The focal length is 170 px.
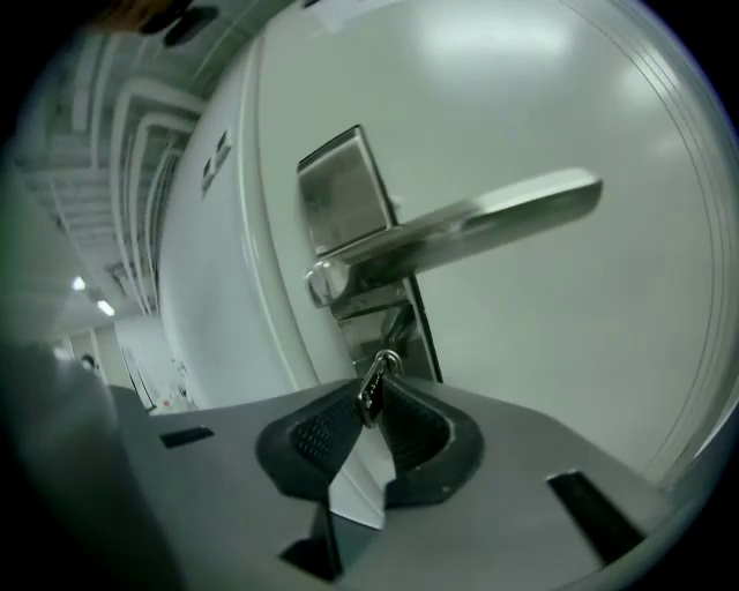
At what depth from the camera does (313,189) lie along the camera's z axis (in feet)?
0.442

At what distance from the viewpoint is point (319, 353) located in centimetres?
16.0

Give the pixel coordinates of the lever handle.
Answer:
[473, 219]

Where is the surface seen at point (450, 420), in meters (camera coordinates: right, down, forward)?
(0.030, 0.049, 0.054)

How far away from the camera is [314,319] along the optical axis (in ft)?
0.514

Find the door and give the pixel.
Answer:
[555, 380]

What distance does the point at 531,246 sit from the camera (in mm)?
100

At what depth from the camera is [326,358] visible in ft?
0.517

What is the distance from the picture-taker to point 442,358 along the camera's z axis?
0.439 ft

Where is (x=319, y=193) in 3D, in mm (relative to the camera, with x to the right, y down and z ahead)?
(-44, -83, 133)

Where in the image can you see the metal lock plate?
(343,191)

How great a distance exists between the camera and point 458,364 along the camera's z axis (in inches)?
5.13

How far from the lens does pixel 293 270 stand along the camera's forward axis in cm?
15.6

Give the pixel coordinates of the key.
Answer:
(375,378)
